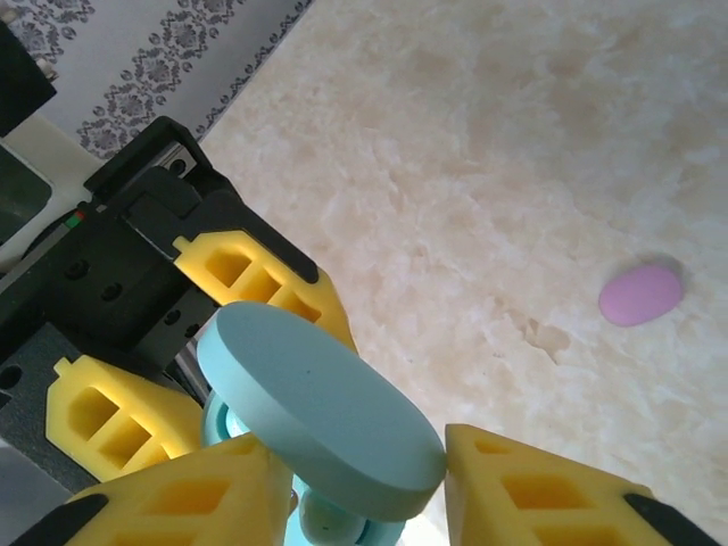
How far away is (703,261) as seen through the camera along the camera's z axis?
0.362 m

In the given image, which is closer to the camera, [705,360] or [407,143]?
[705,360]

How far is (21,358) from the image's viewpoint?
121 mm

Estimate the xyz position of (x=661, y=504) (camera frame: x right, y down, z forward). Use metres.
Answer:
(0.041, 0.031, 0.061)

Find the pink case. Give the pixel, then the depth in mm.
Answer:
(642, 294), 354 mm

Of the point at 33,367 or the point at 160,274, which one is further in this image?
the point at 160,274

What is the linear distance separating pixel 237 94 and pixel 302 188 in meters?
0.204

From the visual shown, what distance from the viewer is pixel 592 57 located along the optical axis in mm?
438

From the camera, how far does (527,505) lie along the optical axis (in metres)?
0.070

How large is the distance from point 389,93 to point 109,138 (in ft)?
1.304

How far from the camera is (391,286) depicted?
1.536 ft

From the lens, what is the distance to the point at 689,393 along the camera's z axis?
0.346 metres

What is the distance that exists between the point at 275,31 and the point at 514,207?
0.485 metres

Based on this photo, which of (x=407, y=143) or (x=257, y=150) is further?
(x=257, y=150)

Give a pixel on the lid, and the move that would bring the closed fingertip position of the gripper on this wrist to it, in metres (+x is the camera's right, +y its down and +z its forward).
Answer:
(319, 415), offset (-0.009, -0.010, -0.010)

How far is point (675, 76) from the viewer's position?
0.403 metres

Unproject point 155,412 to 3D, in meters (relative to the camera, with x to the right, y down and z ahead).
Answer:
(-0.056, 0.036, 0.119)

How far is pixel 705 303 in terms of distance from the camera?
0.355 meters

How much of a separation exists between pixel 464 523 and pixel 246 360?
0.157ft
